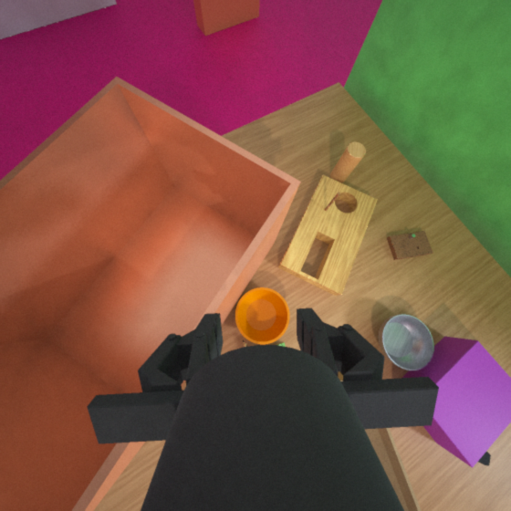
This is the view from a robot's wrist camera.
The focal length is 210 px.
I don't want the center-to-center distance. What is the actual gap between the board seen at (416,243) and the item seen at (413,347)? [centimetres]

Around 10.6 cm

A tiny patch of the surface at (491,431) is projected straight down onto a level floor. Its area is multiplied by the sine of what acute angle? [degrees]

Around 90°

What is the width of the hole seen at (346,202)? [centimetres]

Around 4.5 cm

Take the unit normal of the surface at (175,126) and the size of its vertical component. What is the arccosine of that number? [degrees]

Around 90°

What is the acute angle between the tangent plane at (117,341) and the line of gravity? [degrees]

Around 90°

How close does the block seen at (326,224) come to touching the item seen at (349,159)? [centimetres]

Around 1.8 cm

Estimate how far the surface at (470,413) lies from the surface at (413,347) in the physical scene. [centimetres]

Around 10.1 cm

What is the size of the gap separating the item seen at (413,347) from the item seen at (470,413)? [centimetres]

Around 0.8 cm

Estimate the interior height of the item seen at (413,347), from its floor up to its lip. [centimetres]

Around 2.7 cm

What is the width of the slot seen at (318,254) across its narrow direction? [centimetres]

Around 3.5 cm

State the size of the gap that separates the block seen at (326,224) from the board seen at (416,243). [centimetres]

Around 5.4 cm

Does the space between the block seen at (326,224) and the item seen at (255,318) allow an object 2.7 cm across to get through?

Yes

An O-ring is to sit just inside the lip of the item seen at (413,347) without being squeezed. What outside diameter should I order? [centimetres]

Around 8.4 cm

